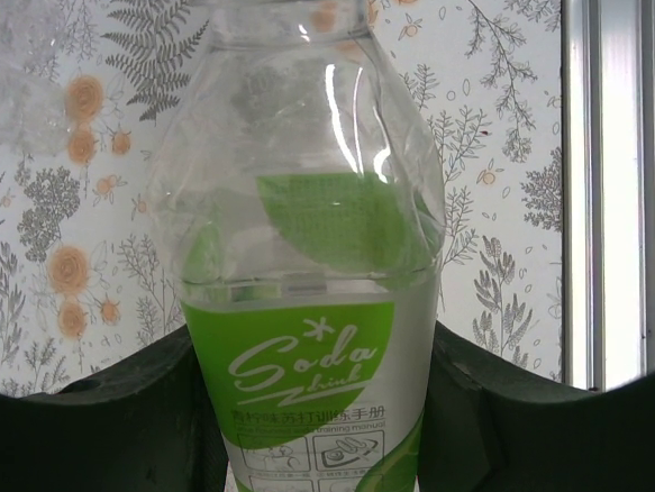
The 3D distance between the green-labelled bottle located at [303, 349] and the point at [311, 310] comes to 0.9 cm.
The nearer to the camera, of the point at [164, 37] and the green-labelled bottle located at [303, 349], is the green-labelled bottle located at [303, 349].
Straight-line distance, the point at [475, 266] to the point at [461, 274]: 1.1 cm.
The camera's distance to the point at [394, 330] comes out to 8.1 cm.
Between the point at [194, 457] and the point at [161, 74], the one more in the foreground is the point at [194, 457].
